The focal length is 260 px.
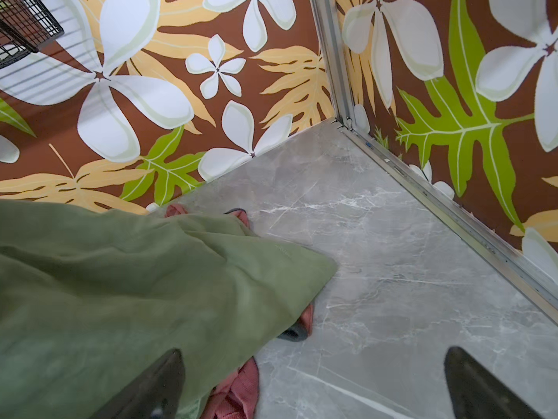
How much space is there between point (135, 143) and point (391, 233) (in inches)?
18.67

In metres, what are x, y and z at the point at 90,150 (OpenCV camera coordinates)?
(-0.326, -0.096, 0.510)

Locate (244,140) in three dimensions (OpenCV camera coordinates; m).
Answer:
(-0.068, -0.136, 0.573)

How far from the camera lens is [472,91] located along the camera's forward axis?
0.811 ft

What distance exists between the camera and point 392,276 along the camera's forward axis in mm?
280

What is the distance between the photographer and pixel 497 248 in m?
0.30

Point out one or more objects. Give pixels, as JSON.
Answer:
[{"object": "green fabric", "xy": [101, 296]}]

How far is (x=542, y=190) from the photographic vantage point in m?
0.22

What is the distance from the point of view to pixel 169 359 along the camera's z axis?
92 mm

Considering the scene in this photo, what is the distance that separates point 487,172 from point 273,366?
1.019 feet

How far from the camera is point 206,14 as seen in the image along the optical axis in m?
0.44

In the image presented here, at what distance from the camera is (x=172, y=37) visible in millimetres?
447

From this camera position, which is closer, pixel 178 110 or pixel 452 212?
pixel 452 212

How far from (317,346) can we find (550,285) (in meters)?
0.26

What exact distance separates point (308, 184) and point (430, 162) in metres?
0.19

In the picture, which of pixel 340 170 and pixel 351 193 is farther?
pixel 340 170

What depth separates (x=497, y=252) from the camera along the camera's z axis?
0.972ft

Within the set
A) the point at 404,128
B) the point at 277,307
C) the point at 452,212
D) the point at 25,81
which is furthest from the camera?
the point at 25,81
